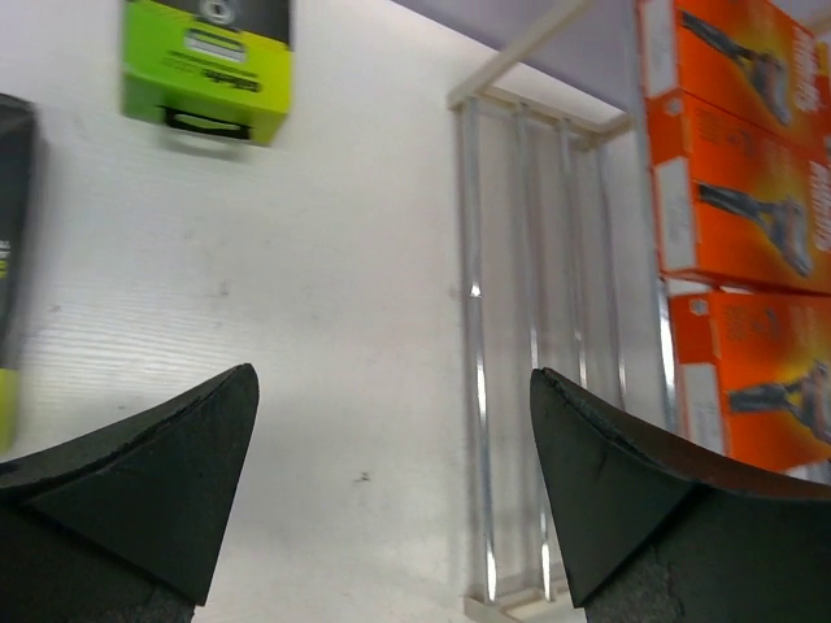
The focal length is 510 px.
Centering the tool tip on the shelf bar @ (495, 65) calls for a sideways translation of 67 millimetres to the right.
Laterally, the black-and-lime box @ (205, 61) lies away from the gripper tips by 124 millimetres to the left.
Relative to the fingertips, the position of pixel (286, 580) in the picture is lower.
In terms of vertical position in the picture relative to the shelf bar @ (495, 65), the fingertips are further down.
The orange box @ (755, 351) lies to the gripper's right.
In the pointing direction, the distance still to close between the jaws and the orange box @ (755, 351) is 81 millimetres.
